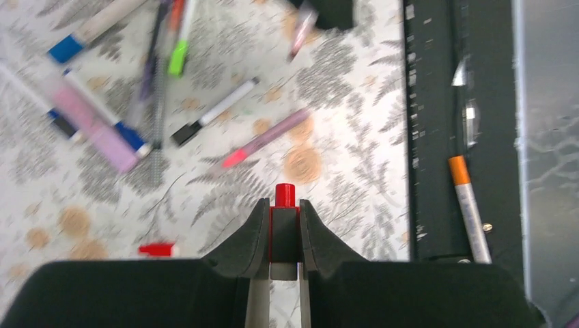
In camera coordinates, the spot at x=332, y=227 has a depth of 31.2 cm.
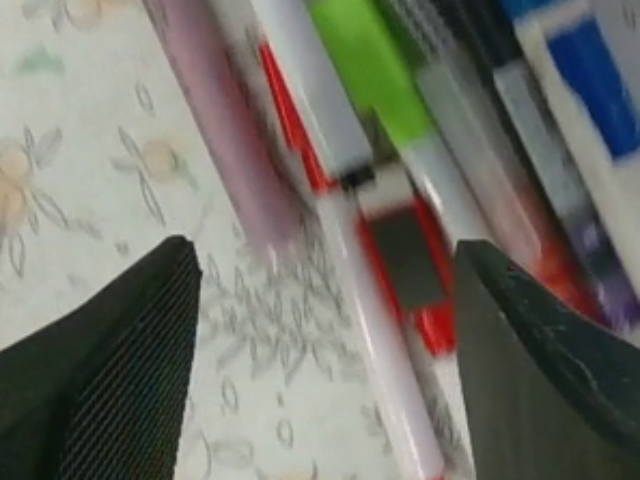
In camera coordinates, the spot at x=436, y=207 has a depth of 19.1 cm.
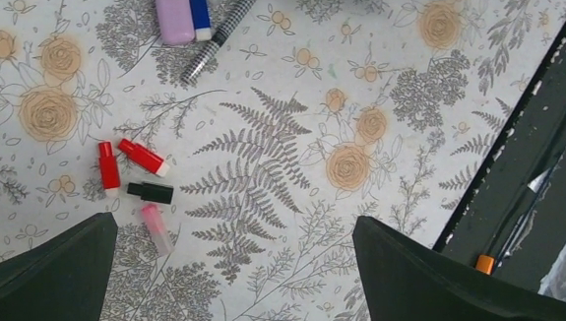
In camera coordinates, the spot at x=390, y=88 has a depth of 37.1 cm.
